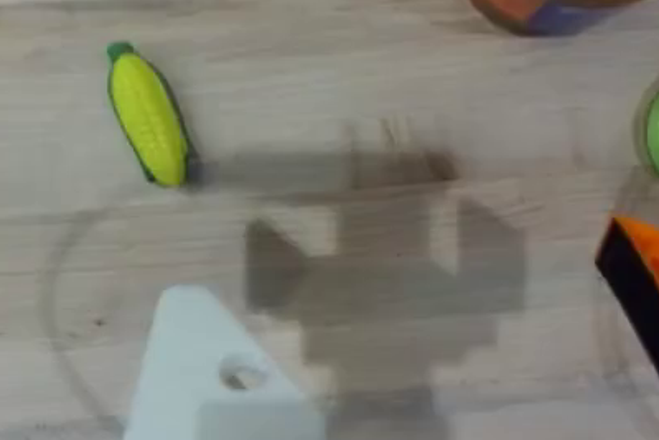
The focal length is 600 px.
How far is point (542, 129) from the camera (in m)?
0.42
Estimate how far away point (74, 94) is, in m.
0.41
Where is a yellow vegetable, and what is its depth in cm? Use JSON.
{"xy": [147, 112], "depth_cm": 37.7}
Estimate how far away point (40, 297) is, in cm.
40.2
